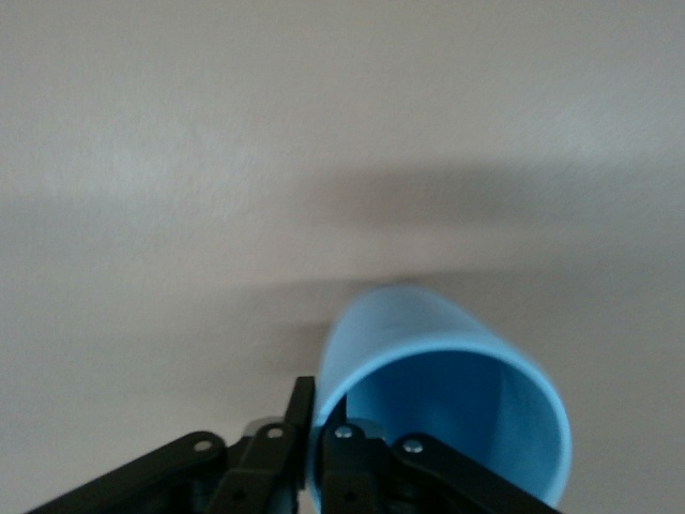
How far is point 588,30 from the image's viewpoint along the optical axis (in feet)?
0.648

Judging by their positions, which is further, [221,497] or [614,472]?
[614,472]

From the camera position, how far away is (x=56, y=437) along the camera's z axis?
231mm

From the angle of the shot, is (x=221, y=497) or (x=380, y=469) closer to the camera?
(x=221, y=497)

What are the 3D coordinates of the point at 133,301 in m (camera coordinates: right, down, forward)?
(-0.112, 0.021, 0.218)

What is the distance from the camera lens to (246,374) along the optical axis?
0.227 meters

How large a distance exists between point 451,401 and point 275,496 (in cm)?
12.9

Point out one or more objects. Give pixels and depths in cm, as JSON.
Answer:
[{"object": "blue cup", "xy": [461, 403], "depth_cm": 19.6}]

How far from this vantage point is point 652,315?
225mm

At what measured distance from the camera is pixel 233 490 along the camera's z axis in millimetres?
87

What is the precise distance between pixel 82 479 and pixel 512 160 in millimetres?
295

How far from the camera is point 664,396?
9.23 inches

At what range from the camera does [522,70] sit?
200 mm

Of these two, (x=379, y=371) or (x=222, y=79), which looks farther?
(x=379, y=371)

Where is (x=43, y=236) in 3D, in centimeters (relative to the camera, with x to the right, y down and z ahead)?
(-15.5, -1.3, 21.0)

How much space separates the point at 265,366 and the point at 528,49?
20.9 cm

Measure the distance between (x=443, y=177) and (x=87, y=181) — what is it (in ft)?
0.587

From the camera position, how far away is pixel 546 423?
146mm
